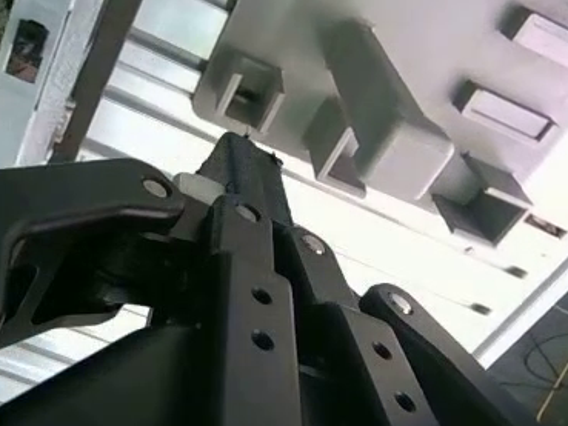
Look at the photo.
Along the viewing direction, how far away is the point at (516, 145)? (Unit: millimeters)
Approximately 398mm
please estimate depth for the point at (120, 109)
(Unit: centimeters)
Approximately 36.9cm
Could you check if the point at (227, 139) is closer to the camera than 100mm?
No
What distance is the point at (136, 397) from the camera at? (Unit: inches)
Approximately 2.9in
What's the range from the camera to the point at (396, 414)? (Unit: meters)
Approximately 0.083m
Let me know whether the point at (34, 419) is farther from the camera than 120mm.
No
